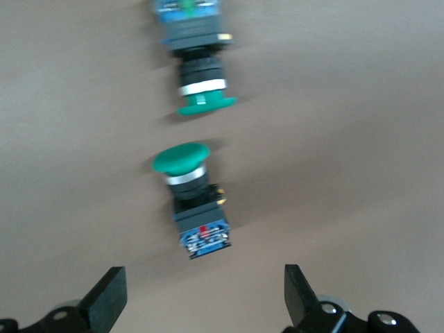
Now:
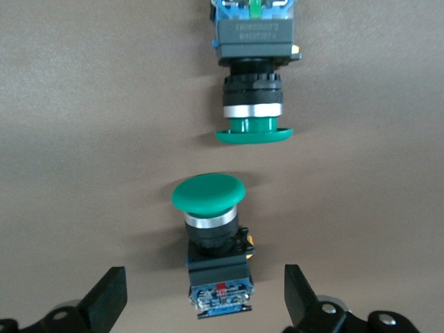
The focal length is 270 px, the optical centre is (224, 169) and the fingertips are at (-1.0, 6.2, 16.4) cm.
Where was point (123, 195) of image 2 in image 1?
[113, 174]
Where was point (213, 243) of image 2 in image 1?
[190, 195]
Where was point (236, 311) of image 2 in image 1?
[219, 248]
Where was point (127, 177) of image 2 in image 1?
[114, 158]
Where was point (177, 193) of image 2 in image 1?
[156, 161]
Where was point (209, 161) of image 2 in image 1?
[178, 135]
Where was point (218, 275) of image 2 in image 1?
[199, 220]
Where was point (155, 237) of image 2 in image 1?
[146, 204]
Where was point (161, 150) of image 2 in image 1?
[138, 132]
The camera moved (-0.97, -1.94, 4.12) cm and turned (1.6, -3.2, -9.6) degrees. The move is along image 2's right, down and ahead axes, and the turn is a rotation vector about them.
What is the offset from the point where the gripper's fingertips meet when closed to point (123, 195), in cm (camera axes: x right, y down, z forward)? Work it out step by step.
In image 1: (113, 174)
Lens distortion: small
Without the rotation = (113, 174) rotated by (-1.6, 3.2, 9.6) degrees = (130, 164)
Disparity in y = 164 − 195 = -31 px
Pixels from centre = 164 − 169 = -5 px
Depth = (focal length × move down − pixels from centre × move ahead) / disparity = (270 × (-1.94) − (-5) × 4.12) / (-31) = (-523.8 − (-20.6)) / (-31) = -503.2 / (-31) = 16.2 cm
Right of the camera = (x − centre x) × depth / focal length = (123 − 224) × 16.2 / 270 = -6.1 cm
Down from the camera = (y − centre y) × depth / focal length = (195 − 169) × 16.2 / 270 = 1.6 cm
From the fingertips = (right, down, depth) − fingertips = (-6.1, 1.6, 16.2) − (-1.0, 6.2, 16.4) = (-5.1, -4.6, -0.2) cm
If I closed now, would that point be between the fingertips? no
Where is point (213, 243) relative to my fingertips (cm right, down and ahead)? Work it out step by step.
In image 1: (190, 195)
Lens distortion: small
Without the rotation = (190, 195) rotated by (-1.6, 3.2, 9.6) degrees = (201, 198)
Disparity in y = 198 − 243 = -45 px
Pixels from centre = 198 − 169 = 29 px
Depth = (focal length × move down − pixels from centre × move ahead) / disparity = (270 × (-1.94) − 29 × 4.12) / (-45) = (-523.8 − 119.48) / (-45) = -643.28 / (-45) = 14.3 cm
Right of the camera = (x − centre x) × depth / focal length = (213 − 224) × 14.3 / 270 = -0.6 cm
Down from the camera = (y − centre y) × depth / focal length = (243 − 169) × 14.3 / 270 = 3.9 cm
From the fingertips = (right, down, depth) − fingertips = (-0.6, 3.9, 14.3) − (-1.0, 6.2, 16.4) = (0.4, -2.3, -2.1) cm
If I closed now, would that point be between the fingertips? no
